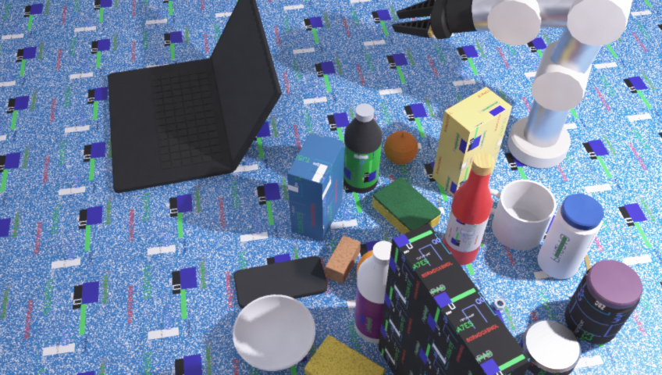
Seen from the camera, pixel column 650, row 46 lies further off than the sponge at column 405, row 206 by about 0.32 m.
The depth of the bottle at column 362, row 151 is 1.13 m.
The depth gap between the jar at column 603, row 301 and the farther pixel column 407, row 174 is 0.30 m.
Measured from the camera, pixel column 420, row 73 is 1.43 m away.
